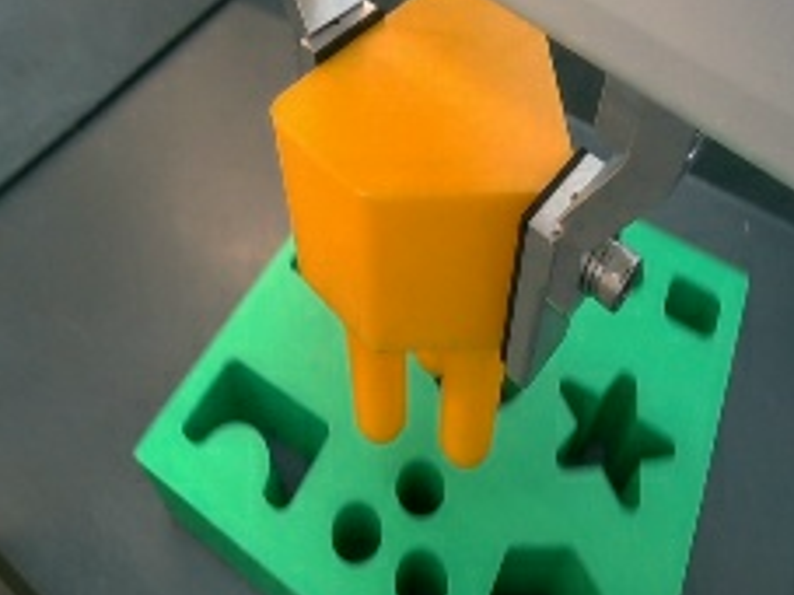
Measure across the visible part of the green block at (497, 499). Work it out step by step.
Physical span ≈ 24.4 cm
Opposite edges: (154, 423), (690, 542)
Apparent span = √((690 - 154)² + (542 - 423)²) = 549 px
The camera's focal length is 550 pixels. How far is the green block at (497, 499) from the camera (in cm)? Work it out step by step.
Distance = focal length · physical span / apparent span = 550 · 24.4 / 549 = 24.4 cm
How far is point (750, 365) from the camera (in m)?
0.333
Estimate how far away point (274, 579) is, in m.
0.231
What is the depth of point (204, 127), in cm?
42.8
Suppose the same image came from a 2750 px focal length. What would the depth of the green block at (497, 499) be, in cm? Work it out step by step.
Distance = focal length · physical span / apparent span = 2750 · 24.4 / 549 = 122.2 cm
